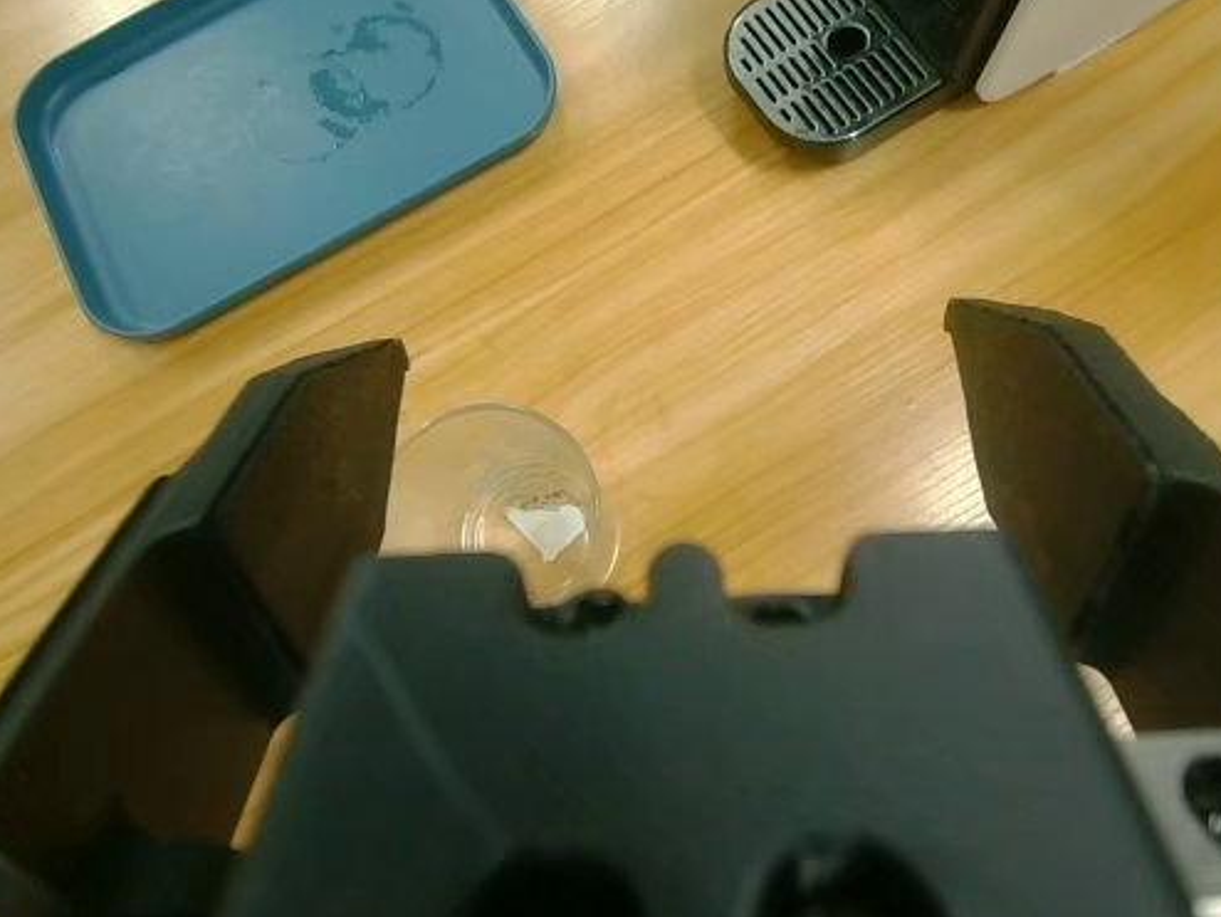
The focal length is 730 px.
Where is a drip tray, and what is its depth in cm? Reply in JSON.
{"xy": [819, 60], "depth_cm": 32.6}
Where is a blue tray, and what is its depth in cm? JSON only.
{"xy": [357, 63], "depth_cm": 36.1}
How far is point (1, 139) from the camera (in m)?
0.361
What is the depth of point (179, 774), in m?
0.072
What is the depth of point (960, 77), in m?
0.323
